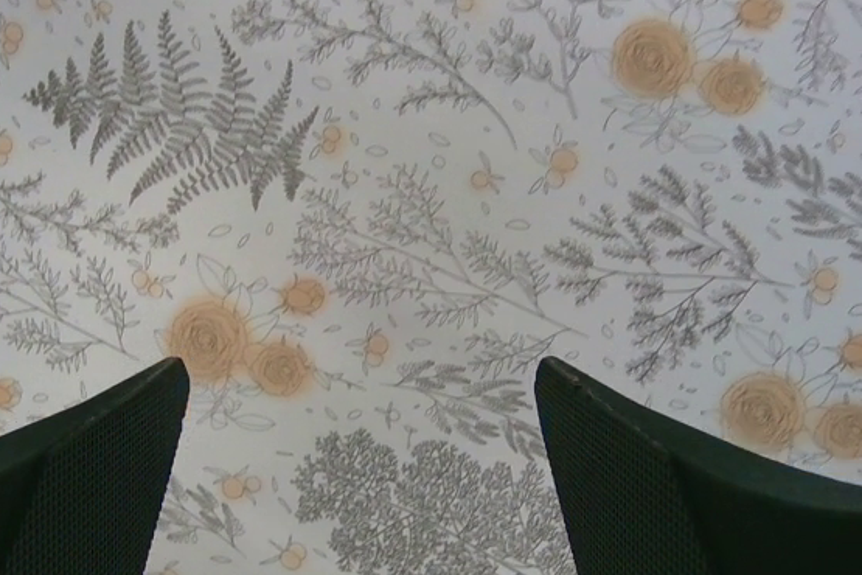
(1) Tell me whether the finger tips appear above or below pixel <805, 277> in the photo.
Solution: Below.
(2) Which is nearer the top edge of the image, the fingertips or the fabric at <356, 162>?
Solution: The fabric at <356, 162>.
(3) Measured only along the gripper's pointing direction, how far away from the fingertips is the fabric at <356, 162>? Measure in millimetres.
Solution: 168 mm.
